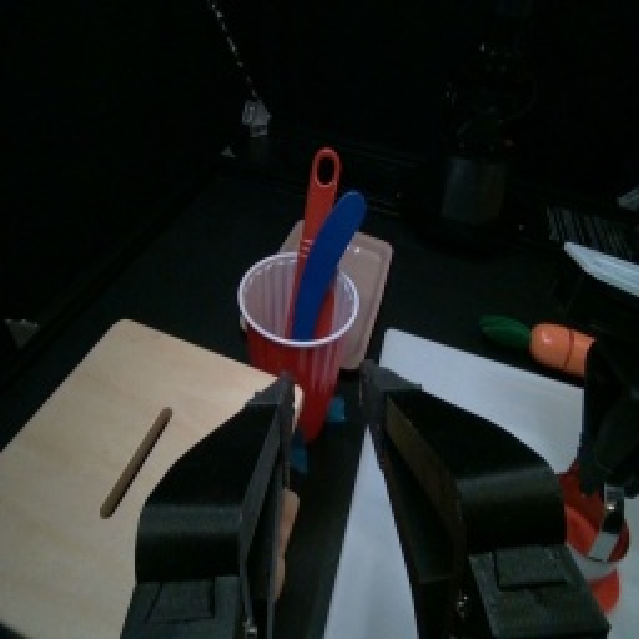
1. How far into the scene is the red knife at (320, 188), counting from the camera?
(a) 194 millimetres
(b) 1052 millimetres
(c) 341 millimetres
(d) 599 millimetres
c
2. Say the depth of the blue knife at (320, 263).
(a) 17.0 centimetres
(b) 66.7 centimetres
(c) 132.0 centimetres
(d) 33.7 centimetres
d
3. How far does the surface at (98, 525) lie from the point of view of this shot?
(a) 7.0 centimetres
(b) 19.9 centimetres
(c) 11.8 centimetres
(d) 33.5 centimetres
b
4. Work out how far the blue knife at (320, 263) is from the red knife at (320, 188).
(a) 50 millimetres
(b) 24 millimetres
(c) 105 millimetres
a
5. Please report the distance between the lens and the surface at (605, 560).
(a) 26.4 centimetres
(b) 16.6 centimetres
a
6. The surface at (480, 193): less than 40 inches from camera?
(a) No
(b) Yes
b
